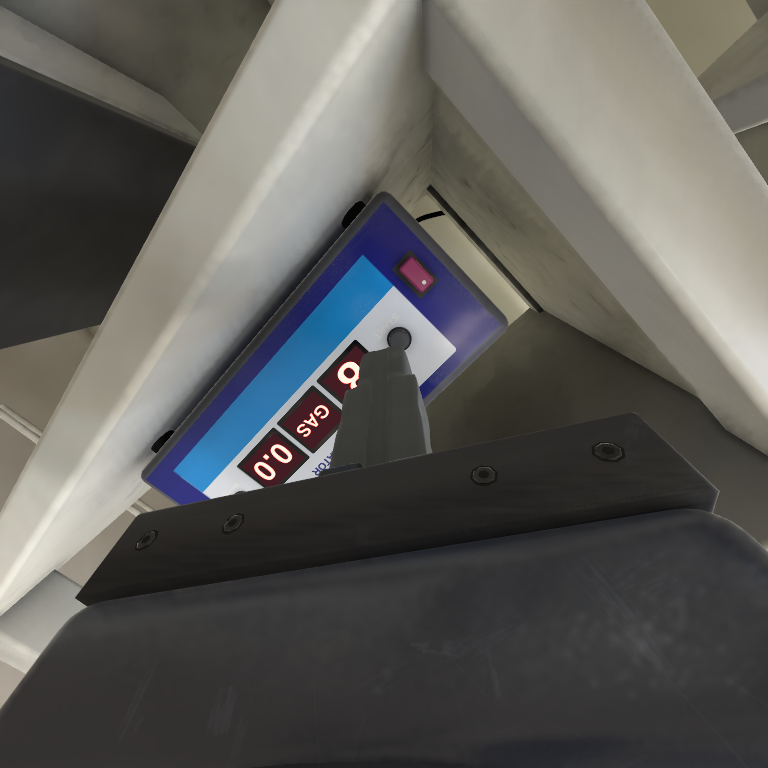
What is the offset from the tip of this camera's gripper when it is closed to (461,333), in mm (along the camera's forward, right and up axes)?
(76, 52, 27)

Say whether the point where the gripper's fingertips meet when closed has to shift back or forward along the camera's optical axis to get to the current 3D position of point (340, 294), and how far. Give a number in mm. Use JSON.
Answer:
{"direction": "forward", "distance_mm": 69}

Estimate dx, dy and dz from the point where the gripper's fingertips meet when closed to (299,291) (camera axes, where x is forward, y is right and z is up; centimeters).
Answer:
(7.0, -5.9, 5.5)

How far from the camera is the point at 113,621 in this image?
0.056m

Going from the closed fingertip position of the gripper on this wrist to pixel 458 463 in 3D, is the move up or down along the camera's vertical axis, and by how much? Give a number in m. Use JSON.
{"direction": "down", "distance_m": 0.023}

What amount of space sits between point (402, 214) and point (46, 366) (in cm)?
109.8

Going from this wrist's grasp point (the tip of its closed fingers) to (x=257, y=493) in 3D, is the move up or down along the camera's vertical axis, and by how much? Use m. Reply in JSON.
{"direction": "down", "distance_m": 0.032}

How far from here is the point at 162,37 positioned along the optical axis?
1.112ft

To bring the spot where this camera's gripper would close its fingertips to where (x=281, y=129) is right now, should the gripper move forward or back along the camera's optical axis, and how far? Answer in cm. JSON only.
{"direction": "back", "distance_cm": 4.6}

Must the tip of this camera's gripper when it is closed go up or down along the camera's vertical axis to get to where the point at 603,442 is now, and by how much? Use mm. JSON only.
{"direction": "down", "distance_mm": 18}

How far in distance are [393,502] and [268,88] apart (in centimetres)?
12.9

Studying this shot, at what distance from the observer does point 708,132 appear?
4.12 inches

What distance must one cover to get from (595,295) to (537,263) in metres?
0.087

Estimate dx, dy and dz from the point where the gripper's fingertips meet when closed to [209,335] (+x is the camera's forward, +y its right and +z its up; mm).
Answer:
(29, -98, 19)

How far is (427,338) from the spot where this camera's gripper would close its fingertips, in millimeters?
85

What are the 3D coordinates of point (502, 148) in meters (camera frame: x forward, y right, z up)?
(0.146, 0.052, 0.103)

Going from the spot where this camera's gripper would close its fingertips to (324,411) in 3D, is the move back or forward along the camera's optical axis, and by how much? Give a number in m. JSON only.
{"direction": "forward", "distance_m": 0.092}

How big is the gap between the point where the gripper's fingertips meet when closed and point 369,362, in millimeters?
17

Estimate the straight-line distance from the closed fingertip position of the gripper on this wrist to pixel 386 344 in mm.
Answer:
81

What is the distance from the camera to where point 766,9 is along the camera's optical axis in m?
0.412
